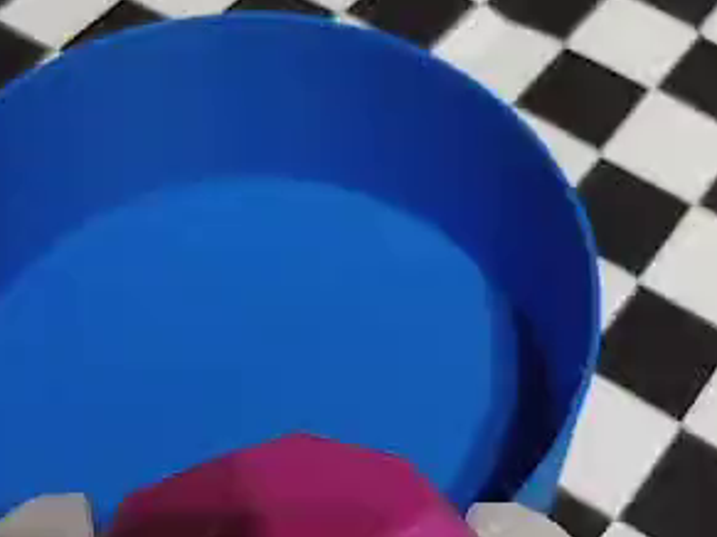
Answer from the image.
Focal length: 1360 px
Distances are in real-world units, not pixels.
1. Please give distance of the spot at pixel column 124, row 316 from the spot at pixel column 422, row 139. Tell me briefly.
Approximately 0.059 m.
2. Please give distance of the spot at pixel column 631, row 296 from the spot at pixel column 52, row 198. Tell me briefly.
Approximately 0.101 m.
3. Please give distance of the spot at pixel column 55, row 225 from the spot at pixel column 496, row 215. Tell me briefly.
Approximately 0.077 m.
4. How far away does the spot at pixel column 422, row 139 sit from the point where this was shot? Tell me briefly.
0.223 m.
